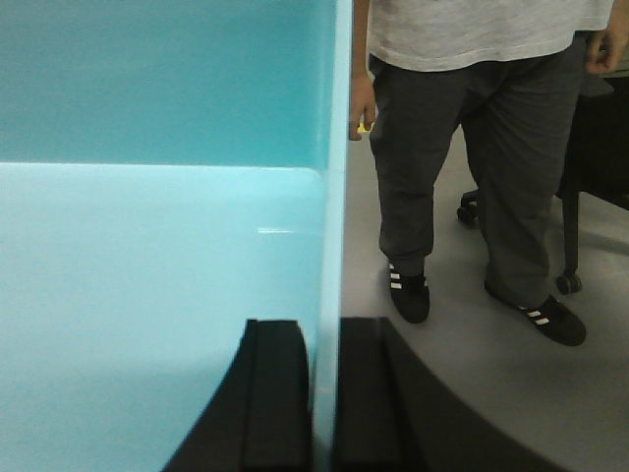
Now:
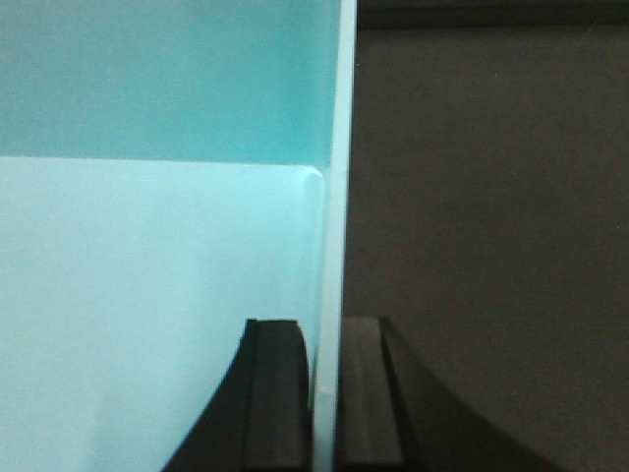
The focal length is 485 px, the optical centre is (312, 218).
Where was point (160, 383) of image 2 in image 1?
[152, 341]
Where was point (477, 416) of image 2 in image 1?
on the gripper
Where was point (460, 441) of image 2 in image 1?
on the gripper
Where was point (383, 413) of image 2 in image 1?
on the gripper
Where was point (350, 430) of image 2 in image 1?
on the gripper
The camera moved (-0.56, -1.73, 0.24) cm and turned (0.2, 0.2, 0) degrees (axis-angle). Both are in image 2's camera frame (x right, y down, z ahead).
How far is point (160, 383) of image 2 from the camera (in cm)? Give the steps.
Match in image 1: (152, 341)
Lens distortion: small
Without the rotation = (152, 341) rotated by (-0.2, -0.2, 0) degrees = (150, 343)
Parallax in y = 343 − 383 = -40 px
Pixels from centre = 343 − 218 = 125 px
Depth = (focal length × move down − pixels from centre × move ahead) / parallax = (485 × (-1.73) − 125 × 0.24) / (-40) = (-839.05 − 30) / (-40) = -869.05 / (-40) = 21.7 cm
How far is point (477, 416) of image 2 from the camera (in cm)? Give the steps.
Match in image 1: it moves with the camera, so can't triangulate
Estimated depth ≈ 7.9 cm
